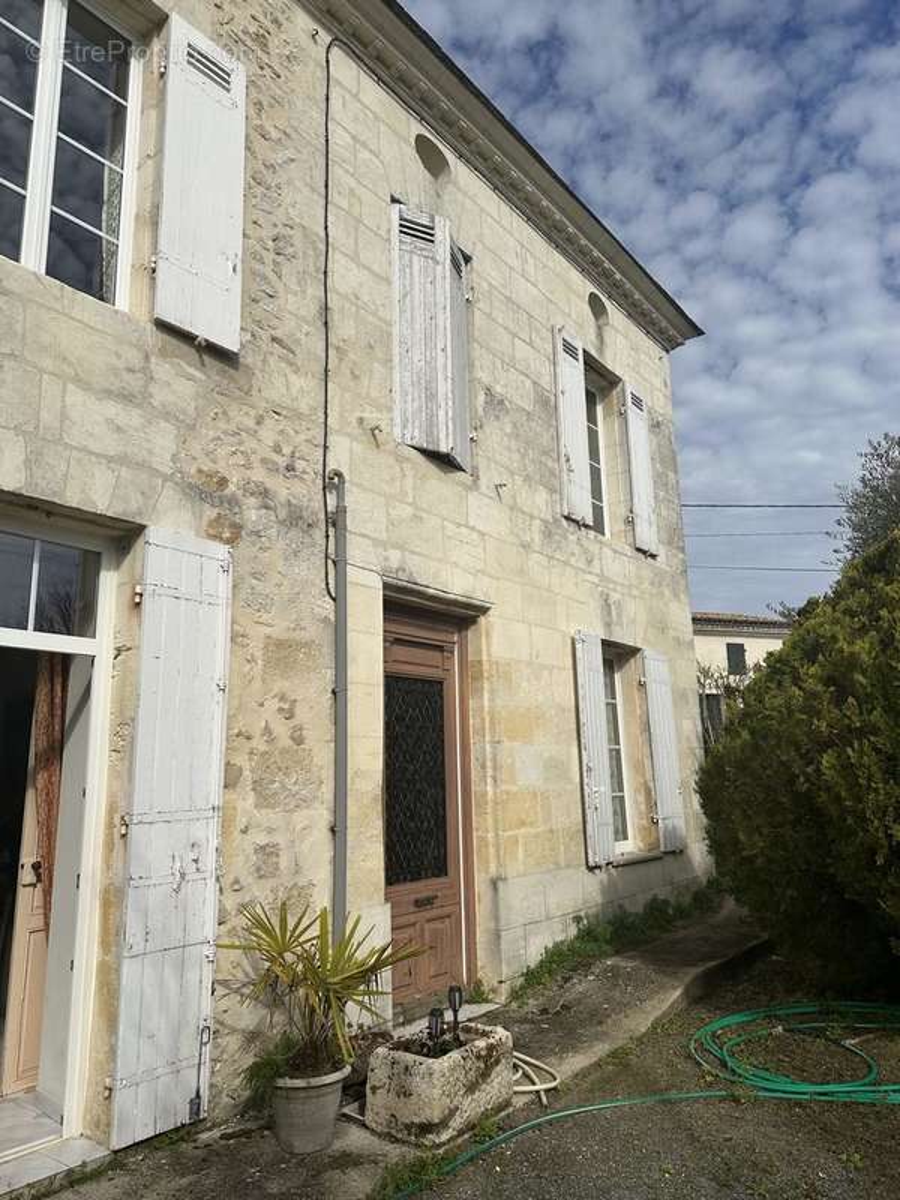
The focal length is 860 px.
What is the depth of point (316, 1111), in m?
3.223
